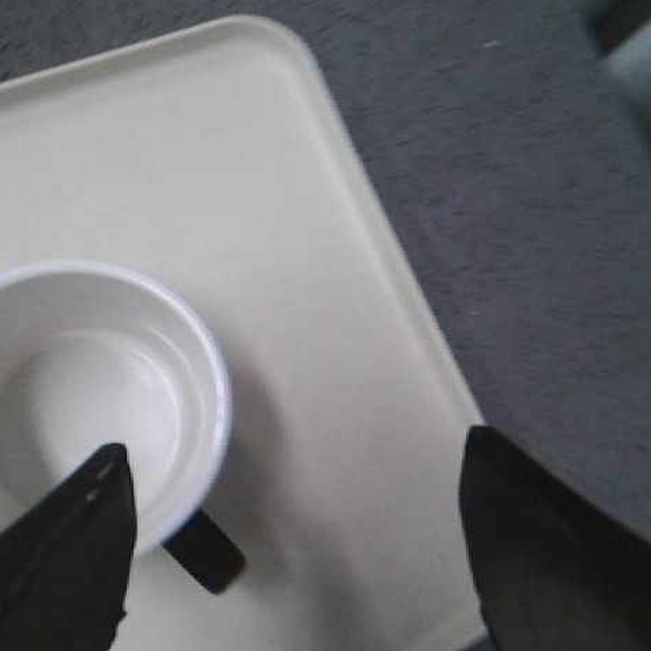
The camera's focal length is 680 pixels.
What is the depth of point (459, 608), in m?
0.30
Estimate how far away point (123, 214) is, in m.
0.31
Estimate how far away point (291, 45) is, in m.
0.34
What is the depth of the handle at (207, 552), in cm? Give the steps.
Real size: about 1.8 cm
Edges: (188, 572), (225, 535)
Apparent size = sqrt((225 - 188)^2 + (572 - 535)^2) = 52 px
Depth = focal length * real size / apparent size = 680 * 1.8 / 52 = 23.5 cm
